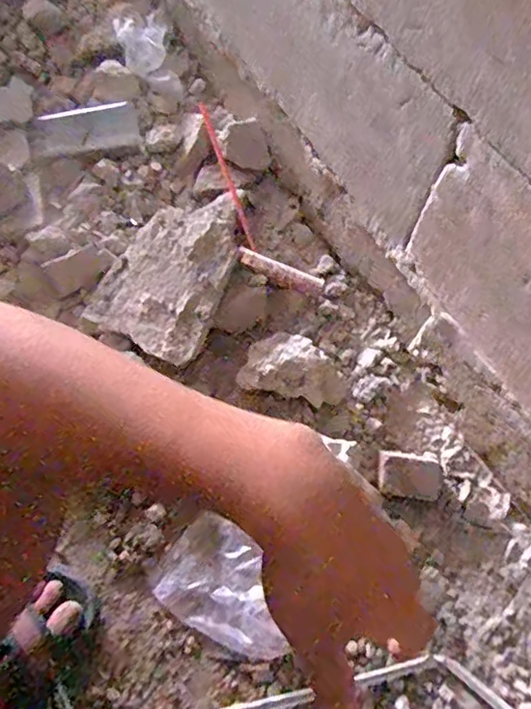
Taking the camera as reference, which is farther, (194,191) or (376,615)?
(194,191)

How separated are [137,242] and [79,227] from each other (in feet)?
0.328

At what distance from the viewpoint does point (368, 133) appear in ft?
1.888

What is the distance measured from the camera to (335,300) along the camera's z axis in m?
0.764

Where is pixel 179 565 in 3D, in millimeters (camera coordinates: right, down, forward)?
(-93, 224, 655)

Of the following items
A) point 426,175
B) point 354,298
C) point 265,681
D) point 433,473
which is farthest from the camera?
point 354,298

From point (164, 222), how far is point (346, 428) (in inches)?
13.62

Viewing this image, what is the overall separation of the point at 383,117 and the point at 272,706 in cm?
58.4

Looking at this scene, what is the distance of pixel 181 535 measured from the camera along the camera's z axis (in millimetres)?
662

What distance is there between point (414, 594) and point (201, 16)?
811mm

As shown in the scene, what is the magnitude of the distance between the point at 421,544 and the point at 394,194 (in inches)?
15.21

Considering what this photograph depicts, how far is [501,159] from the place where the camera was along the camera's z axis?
1.391 ft

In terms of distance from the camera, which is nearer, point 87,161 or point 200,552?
point 200,552

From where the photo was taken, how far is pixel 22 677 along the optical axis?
587 millimetres

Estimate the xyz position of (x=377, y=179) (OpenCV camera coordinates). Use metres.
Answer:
(0.121, -0.190, 0.604)

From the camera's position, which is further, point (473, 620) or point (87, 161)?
point (87, 161)

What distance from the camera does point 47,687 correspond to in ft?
1.960

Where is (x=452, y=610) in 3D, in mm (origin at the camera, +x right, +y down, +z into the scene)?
(197, 267, 641)

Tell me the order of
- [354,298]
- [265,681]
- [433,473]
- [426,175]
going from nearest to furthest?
[426,175] < [265,681] < [433,473] < [354,298]

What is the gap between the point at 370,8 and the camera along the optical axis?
1.515 feet

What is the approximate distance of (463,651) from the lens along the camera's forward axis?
62.7 centimetres

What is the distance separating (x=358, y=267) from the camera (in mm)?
754

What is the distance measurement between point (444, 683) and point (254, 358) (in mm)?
386
